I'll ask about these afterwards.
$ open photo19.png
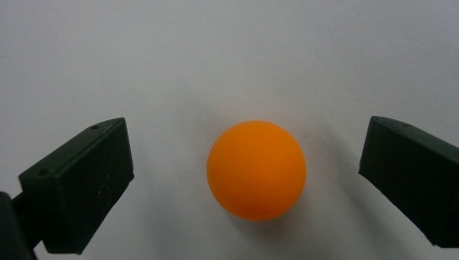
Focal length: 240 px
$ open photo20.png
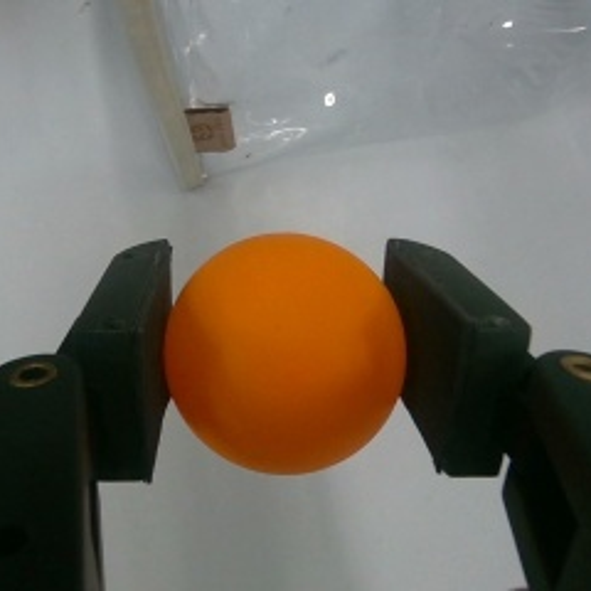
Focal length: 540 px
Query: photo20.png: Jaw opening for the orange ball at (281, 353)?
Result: 4.2 cm
